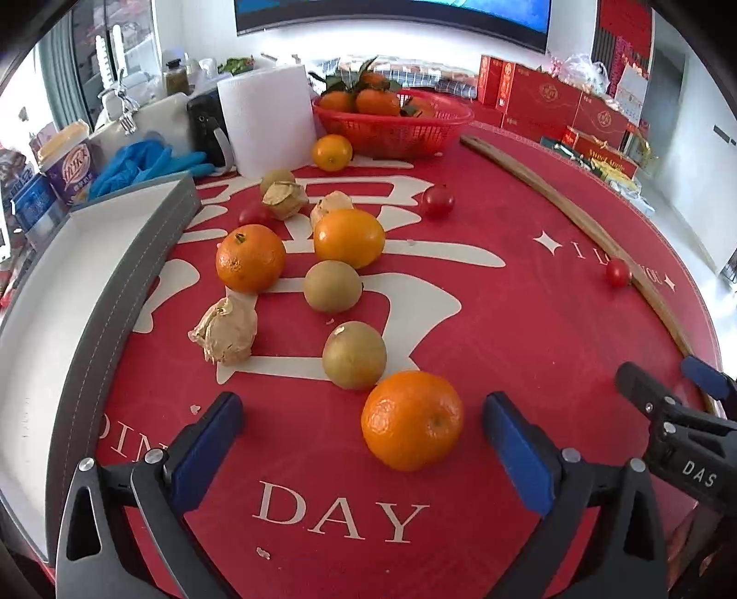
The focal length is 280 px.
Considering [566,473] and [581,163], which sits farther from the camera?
[581,163]

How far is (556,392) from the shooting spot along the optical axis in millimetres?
113

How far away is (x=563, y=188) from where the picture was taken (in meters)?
0.237

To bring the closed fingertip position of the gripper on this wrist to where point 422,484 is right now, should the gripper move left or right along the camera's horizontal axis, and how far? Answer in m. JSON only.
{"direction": "right", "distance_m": 0.024}

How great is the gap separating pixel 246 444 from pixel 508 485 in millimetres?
111

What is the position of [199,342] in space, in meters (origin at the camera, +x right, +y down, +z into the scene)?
(-0.071, 0.012, 0.108)

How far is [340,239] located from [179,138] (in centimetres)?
24.2

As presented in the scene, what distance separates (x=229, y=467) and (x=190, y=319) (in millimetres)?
84

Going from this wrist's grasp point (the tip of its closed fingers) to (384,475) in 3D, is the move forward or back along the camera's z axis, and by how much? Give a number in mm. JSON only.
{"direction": "back", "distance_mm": 34}

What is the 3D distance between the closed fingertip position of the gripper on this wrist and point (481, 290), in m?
0.084

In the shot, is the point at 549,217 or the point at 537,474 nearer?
the point at 537,474

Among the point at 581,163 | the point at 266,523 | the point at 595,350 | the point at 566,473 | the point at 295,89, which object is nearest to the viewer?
the point at 566,473

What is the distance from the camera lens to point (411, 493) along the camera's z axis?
0.092 metres

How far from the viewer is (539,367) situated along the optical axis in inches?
4.76

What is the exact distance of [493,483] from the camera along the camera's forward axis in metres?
0.092

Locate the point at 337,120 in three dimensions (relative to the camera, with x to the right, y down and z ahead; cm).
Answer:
(-2.0, -16.6, 20.1)

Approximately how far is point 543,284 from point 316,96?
0.273 m

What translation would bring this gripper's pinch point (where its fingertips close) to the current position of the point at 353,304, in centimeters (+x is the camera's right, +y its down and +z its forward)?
(-0.3, -3.9, 0.1)

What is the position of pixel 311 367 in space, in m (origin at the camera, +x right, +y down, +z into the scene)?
(-0.022, 0.024, 0.123)

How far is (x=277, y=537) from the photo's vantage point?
0.081 meters

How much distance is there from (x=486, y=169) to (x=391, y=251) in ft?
0.558

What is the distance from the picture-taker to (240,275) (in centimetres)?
12.8

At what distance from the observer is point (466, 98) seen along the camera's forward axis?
1.079 meters

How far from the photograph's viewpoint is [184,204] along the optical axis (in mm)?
175

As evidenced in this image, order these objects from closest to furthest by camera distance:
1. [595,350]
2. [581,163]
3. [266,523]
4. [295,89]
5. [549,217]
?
[266,523], [595,350], [295,89], [549,217], [581,163]

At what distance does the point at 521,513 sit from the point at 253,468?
0.373 ft

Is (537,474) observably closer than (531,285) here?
Yes
